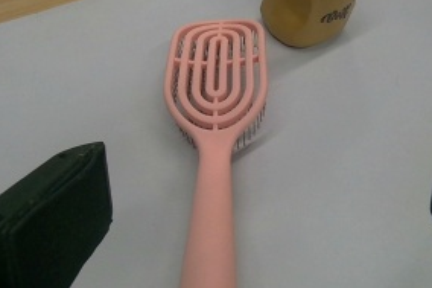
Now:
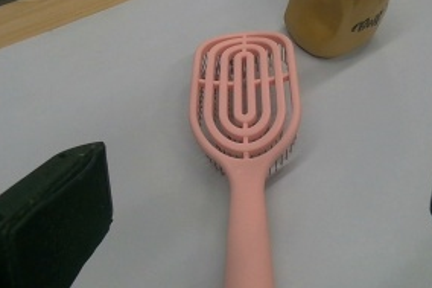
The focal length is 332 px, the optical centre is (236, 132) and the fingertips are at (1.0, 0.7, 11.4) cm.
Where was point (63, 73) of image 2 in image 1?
[46, 53]
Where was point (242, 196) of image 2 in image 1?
[209, 165]
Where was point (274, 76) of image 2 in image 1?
[245, 58]
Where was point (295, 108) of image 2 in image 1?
[262, 86]
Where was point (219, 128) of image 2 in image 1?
[192, 103]
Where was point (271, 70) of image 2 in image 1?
[242, 52]
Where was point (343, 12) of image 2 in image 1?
[311, 3]
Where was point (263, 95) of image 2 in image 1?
[234, 74]
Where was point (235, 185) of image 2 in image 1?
[203, 154]
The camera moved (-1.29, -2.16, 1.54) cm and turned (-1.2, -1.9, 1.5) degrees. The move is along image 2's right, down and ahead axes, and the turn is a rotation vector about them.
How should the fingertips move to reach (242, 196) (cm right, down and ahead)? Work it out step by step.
Match in image 1: (209, 165)
Lens distortion: small
Corrected for the turn = (209, 165) rotated by (1.2, 1.9, -1.5) degrees = (221, 158)
Shift in y = 158 - 196 = -38 px
Pixels from centre = 158 - 132 = 26 px
Depth = (focal length * move down - pixels from centre * move ahead) / shift = (332 * (-2.16) - 26 * 1.54) / (-38) = (-717.12 - 40.04) / (-38) = -757.16 / (-38) = 19.9 cm
Right of the camera = (x - centre x) * depth / focal length = (242 - 236) * 19.9 / 332 = 0.4 cm
Down from the camera = (y - centre y) * depth / focal length = (196 - 132) * 19.9 / 332 = 3.8 cm
From the fingertips = (right, down, depth) - fingertips = (0.4, 3.8, 19.9) - (1.0, 0.7, 11.4) = (-0.6, 3.1, 8.5) cm
If I closed now, would that point be between the fingertips? no
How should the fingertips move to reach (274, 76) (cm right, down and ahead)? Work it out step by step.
Match in image 1: (245, 58)
Lens distortion: small
Corrected for the turn = (245, 58) rotated by (1.2, 1.9, -1.5) degrees = (254, 50)
Shift in y = 50 - 76 = -26 px
Pixels from centre = 50 - 132 = -82 px
Depth = (focal length * move down - pixels from centre * move ahead) / shift = (332 * (-2.16) - (-82) * 1.54) / (-26) = (-717.12 - (-126.28)) / (-26) = -590.84 / (-26) = 22.7 cm
Right of the camera = (x - centre x) * depth / focal length = (274 - 236) * 22.7 / 332 = 2.6 cm
Down from the camera = (y - centre y) * depth / focal length = (76 - 132) * 22.7 / 332 = -3.8 cm
From the fingertips = (right, down, depth) - fingertips = (2.6, -3.8, 22.7) - (1.0, 0.7, 11.4) = (1.6, -4.5, 11.3) cm
If I closed now, would that point be between the fingertips? no
